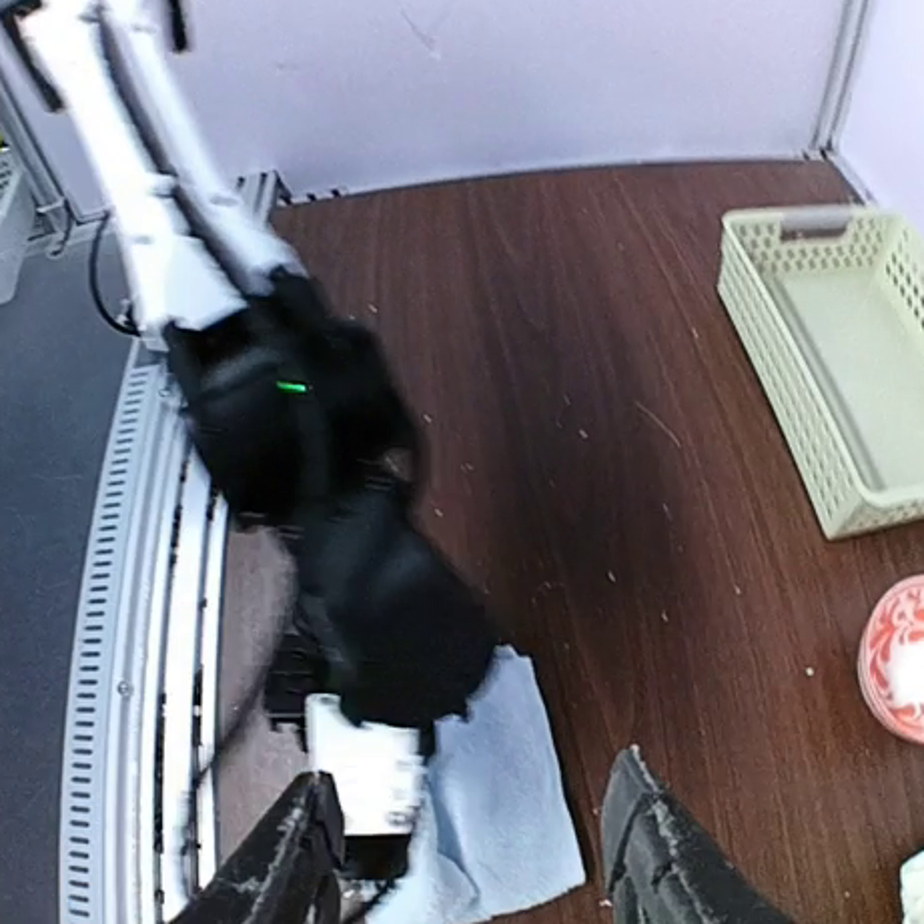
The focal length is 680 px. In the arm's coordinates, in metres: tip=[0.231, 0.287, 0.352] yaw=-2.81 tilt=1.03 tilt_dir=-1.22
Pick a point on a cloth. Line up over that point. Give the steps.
Cloth: pixel (496, 840)
Going straight down, the gripper lands at: (493, 847)
Error right in the image ≈ 0.002 m
Error up in the image ≈ 0.005 m
Image right, in the arm's axes = (cos(yaw), sin(yaw)) = (cos(-2.81), sin(-2.81)) = (-0.946, -0.326)
Image up, in the arm's axes = (-sin(yaw), cos(yaw)) = (0.326, -0.946)
Move = error right · image right + error up · image up = 0.002 · (-0.946, -0.326) + 0.005 · (0.326, -0.946) = (0.000, -0.005) m
New position = tip + move = (0.231, 0.287) + (0.000, -0.005) = (0.231, 0.282) m
Length of the move = √(0.000² + (-0.005)²) = 0.005 m
Lined up to begin with (within 0.02 m)? 0.005 < 0.02, so yes
